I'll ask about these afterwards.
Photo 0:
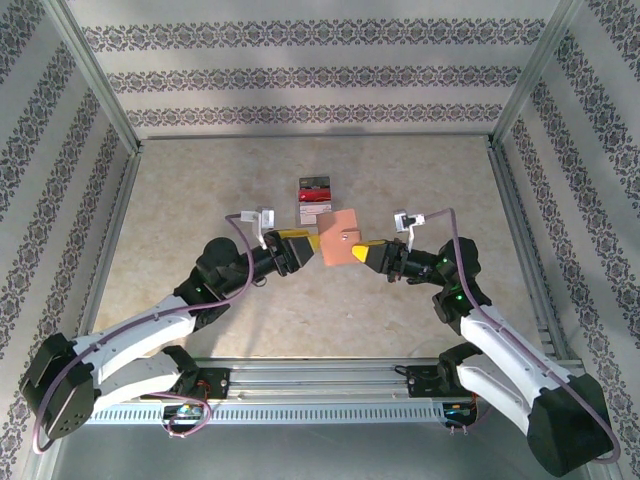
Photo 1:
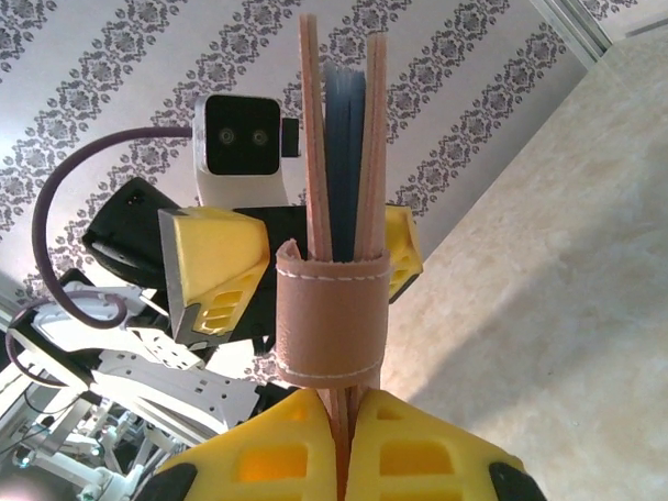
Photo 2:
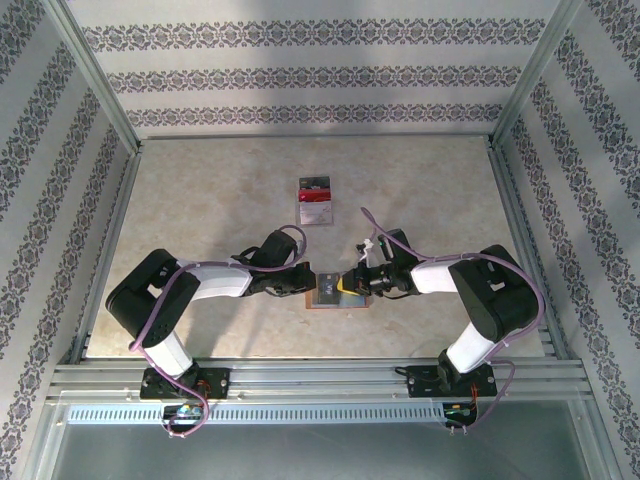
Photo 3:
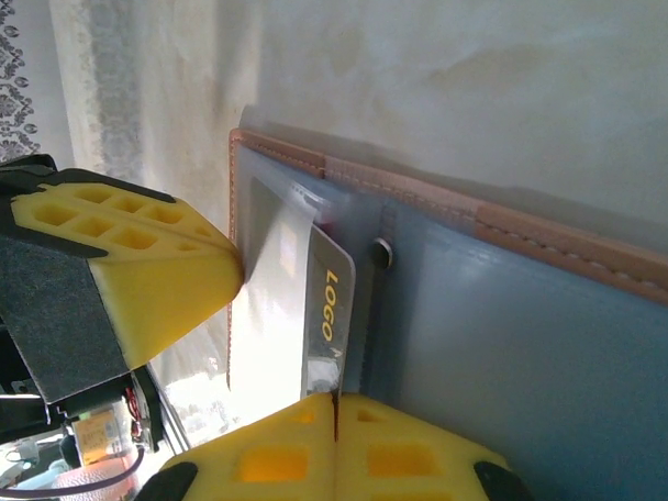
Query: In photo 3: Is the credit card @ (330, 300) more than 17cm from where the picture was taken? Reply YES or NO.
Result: NO
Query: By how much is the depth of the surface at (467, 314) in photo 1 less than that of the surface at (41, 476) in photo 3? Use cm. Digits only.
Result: 52.0
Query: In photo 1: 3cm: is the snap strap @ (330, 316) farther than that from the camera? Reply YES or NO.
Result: YES
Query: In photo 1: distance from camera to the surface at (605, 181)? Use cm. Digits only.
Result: 50.9
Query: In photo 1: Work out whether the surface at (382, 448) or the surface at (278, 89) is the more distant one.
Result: surface at (278, 89)
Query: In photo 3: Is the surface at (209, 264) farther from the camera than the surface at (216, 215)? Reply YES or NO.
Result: NO
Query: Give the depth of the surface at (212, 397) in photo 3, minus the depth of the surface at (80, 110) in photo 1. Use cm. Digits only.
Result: -46.5
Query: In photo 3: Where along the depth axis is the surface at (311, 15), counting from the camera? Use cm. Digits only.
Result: 10.2
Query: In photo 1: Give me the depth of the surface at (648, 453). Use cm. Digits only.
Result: 28.7
